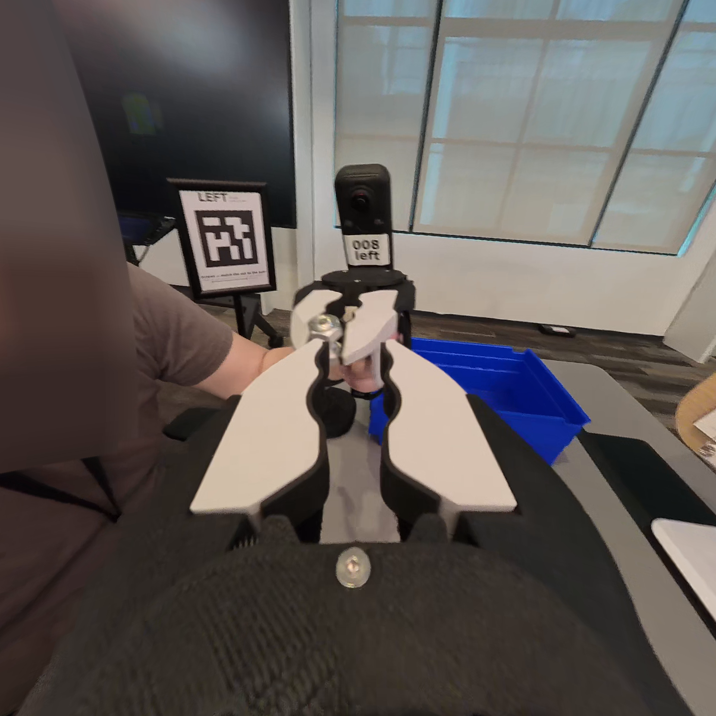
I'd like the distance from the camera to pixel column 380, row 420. 0.43 m
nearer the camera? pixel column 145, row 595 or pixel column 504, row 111 pixel column 145, row 595
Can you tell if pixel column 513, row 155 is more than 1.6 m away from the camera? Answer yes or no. yes
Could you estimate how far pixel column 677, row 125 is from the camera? 2.18 m
